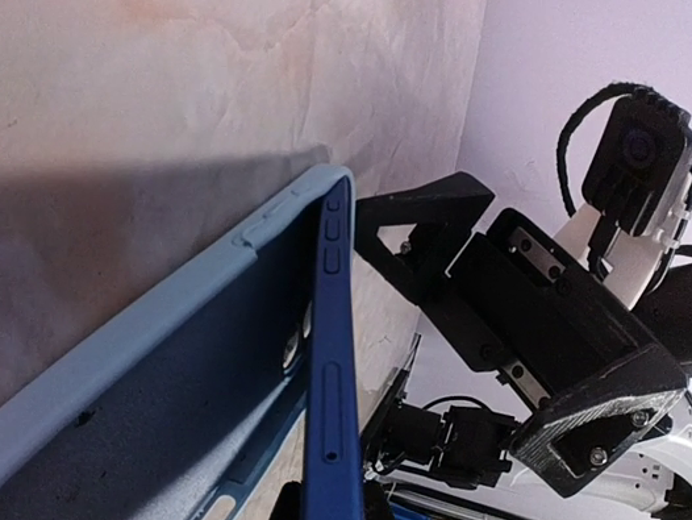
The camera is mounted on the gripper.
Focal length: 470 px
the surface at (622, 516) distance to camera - 62.8 cm
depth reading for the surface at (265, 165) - 11.7 cm
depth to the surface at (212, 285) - 9.2 cm
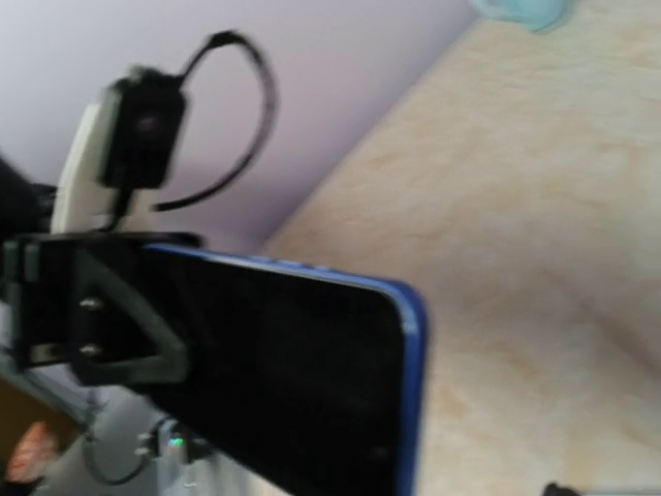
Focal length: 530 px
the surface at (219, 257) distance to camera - 17.3 cm
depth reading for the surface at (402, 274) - 47.9 cm
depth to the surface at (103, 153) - 21.6 cm
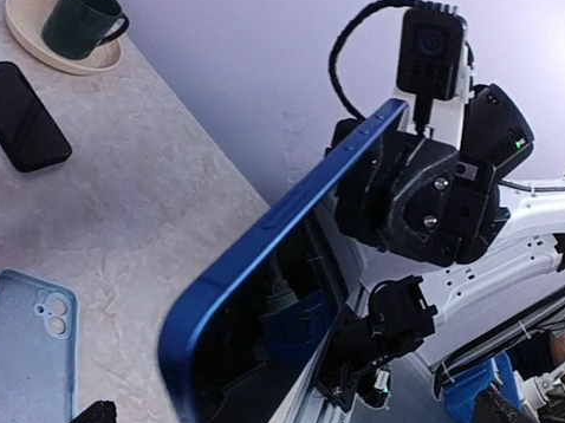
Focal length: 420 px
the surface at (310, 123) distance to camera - 70.5 cm
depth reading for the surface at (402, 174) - 19.6 cm
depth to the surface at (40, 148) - 37.2 cm
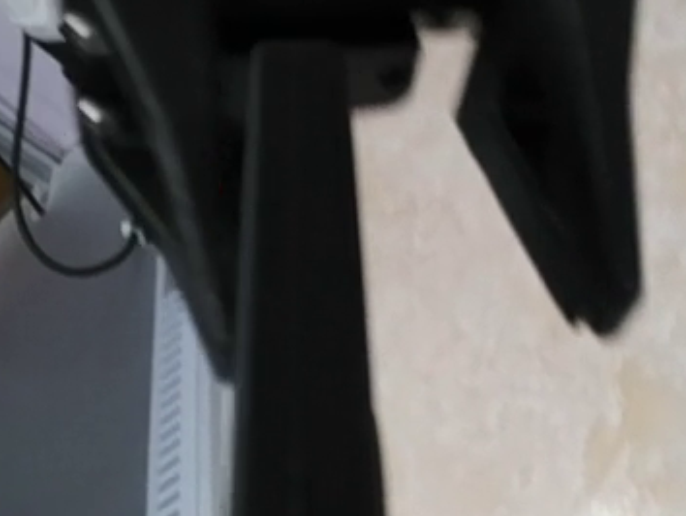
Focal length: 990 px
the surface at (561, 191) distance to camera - 16.8 cm
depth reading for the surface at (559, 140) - 17.1 cm
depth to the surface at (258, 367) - 7.5 cm
